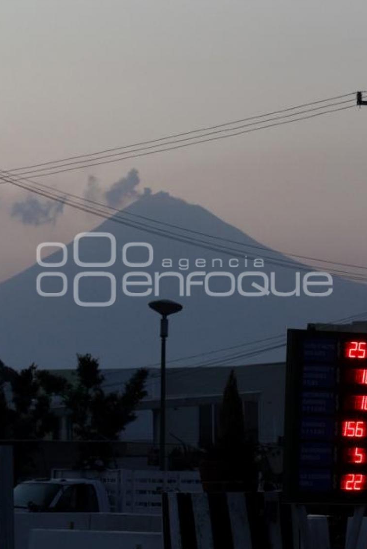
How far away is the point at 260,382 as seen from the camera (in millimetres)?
67552

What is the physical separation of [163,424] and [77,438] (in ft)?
61.1

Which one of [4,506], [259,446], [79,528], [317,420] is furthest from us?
[259,446]

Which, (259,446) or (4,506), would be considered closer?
(4,506)

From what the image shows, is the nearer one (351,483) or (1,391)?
(351,483)

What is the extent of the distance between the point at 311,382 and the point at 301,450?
68 centimetres

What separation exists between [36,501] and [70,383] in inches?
1198

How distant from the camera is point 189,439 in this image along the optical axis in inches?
2691

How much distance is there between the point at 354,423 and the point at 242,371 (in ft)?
187

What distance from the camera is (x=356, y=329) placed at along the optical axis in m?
55.3

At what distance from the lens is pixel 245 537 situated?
510 inches

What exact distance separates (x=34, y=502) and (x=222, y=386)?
52706 millimetres

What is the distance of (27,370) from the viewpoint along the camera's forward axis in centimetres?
5310

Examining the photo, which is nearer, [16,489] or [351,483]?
[351,483]

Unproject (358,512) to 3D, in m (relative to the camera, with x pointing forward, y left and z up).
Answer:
(13.09, -1.75, -2.38)

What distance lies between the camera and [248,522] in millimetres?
12992

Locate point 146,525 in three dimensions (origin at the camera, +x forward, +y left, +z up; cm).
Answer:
(2034, 58, -390)

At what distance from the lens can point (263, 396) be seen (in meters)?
65.4

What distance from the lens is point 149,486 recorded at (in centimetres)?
3017

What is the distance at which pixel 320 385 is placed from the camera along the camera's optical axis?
42.6ft

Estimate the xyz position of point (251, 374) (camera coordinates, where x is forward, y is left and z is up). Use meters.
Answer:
(68.61, -3.58, -5.22)

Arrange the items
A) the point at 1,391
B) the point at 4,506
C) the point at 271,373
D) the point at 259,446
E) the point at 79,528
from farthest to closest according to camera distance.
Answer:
the point at 271,373 > the point at 1,391 > the point at 259,446 > the point at 79,528 > the point at 4,506

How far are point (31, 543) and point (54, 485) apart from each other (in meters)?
8.36
